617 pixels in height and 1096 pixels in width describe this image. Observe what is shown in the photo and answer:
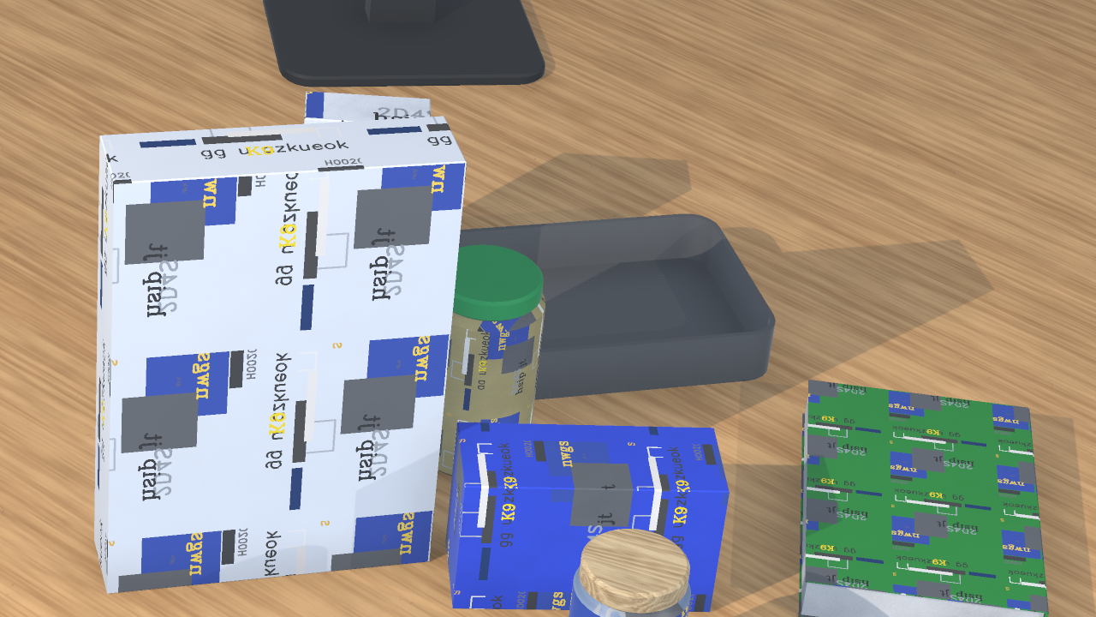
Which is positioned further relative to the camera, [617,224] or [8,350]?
[617,224]

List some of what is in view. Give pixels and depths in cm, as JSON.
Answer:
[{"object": "box", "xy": [572, 499], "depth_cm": 177.9}]

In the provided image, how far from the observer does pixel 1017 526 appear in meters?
1.897

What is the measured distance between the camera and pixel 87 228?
2144 millimetres

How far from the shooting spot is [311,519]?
180.9 cm

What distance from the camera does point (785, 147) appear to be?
2343mm

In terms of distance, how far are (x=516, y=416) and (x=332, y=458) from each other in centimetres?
16.7

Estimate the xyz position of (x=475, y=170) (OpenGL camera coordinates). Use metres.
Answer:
(-0.056, 0.108, -2.267)

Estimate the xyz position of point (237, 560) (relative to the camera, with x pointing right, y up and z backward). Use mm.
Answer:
(-193, -156, -1811)

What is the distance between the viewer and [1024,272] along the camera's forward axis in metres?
2.219

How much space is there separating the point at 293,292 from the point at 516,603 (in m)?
0.258

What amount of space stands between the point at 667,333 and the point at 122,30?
1.924ft

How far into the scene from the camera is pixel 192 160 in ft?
5.458

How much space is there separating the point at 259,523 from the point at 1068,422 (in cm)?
60.5

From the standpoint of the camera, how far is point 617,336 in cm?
208.7

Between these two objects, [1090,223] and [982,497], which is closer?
[982,497]

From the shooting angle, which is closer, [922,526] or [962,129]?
[922,526]

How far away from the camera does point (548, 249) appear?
7.035ft
